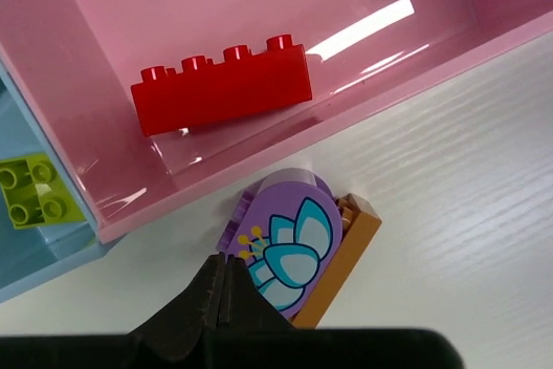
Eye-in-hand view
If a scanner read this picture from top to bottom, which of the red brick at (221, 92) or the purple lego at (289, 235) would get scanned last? the purple lego
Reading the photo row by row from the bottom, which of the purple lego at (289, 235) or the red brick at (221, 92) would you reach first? the purple lego
